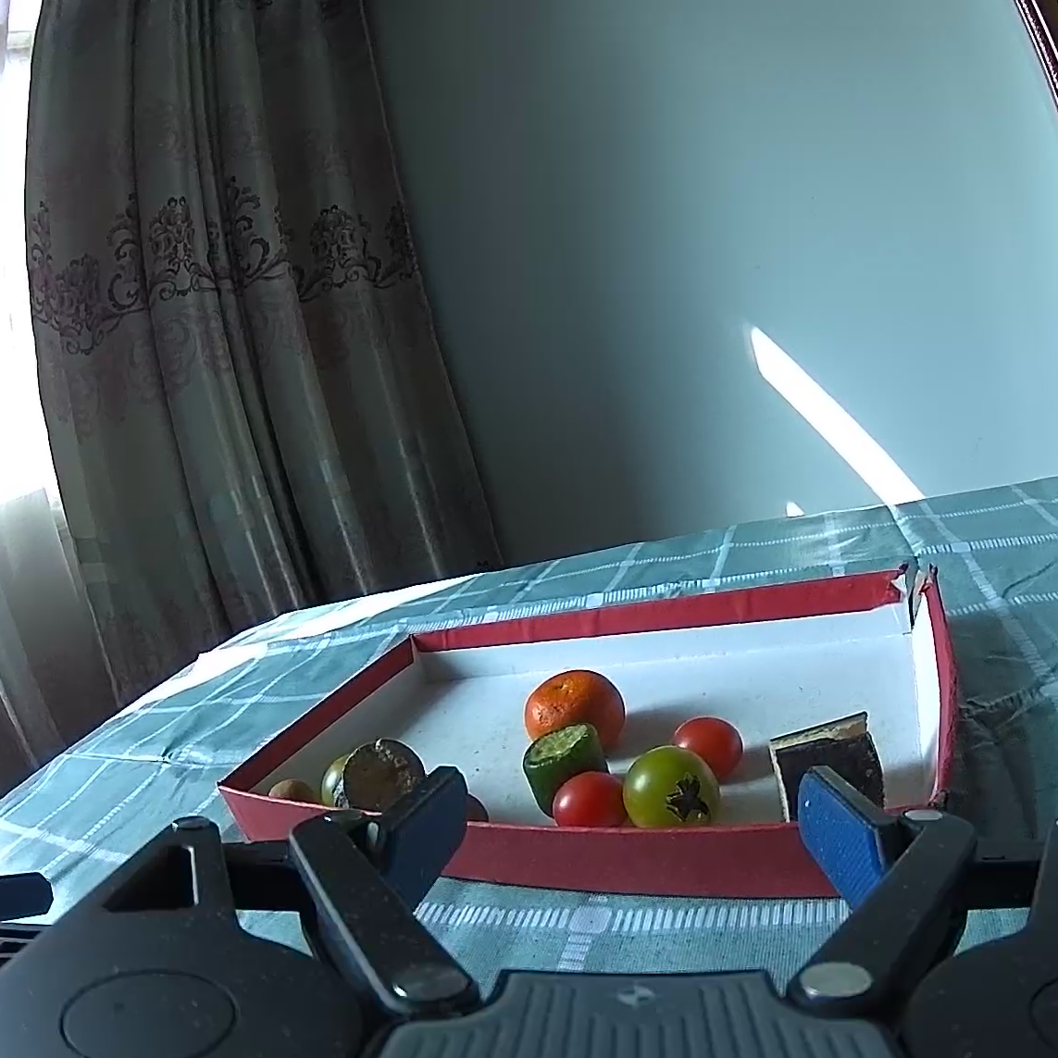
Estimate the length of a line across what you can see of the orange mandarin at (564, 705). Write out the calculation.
Actual size ≈ 4.5 cm
Opposite edges: (526, 700), (625, 715)
Apparent size = √((625 − 526)² + (715 − 700)²) = 100 px
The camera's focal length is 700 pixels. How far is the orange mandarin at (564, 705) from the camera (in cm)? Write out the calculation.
Depth = focal length × actual size ÷ apparent size = 700 × 4.5 ÷ 100 = 31.5 cm
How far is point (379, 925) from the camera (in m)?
0.064
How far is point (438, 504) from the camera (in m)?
1.365
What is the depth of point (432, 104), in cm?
112.4
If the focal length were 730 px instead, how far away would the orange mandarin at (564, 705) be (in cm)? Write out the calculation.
Depth = focal length × actual size ÷ apparent size = 730 × 4.5 ÷ 100 = 32.9 cm
